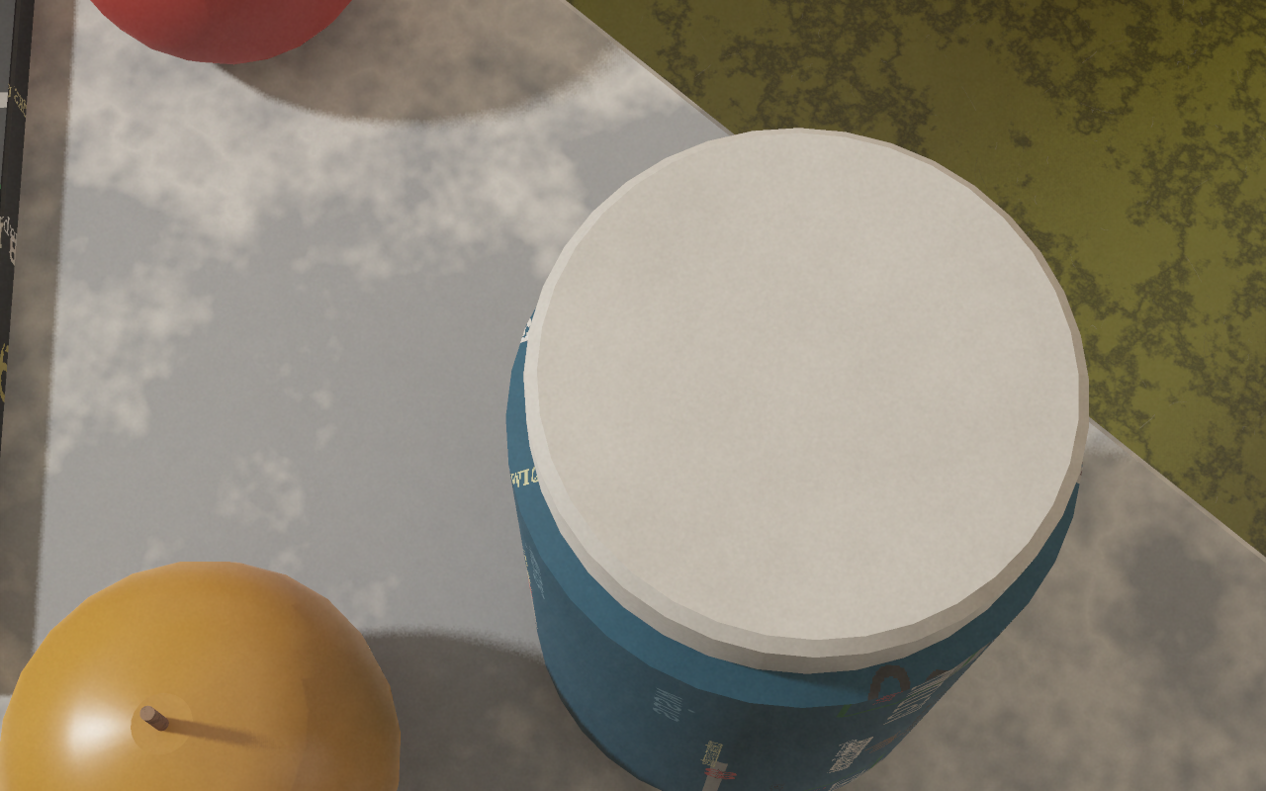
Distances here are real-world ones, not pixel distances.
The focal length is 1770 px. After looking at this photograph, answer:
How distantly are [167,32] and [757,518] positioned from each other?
0.212 meters

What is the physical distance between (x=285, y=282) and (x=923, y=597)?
0.700 ft

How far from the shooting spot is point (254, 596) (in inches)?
12.78

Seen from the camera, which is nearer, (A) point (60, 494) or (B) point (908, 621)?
(B) point (908, 621)

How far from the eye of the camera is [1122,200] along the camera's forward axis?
1388 mm

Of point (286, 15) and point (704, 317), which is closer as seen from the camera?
point (704, 317)

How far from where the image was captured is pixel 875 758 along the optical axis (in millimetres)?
344

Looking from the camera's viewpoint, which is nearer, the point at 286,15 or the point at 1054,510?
the point at 1054,510

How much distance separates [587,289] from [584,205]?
0.533 feet

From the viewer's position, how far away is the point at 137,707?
0.307m

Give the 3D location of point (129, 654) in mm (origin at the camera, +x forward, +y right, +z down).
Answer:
(312, -89, 46)

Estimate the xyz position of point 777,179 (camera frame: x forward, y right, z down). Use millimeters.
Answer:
(265, 22, -32)

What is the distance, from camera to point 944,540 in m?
0.245

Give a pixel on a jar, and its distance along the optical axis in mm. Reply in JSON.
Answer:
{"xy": [787, 455], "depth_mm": 250}

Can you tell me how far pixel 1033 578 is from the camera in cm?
26.3

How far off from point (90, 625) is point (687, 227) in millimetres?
138

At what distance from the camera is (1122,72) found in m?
1.429

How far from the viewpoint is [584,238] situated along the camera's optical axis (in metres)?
0.261
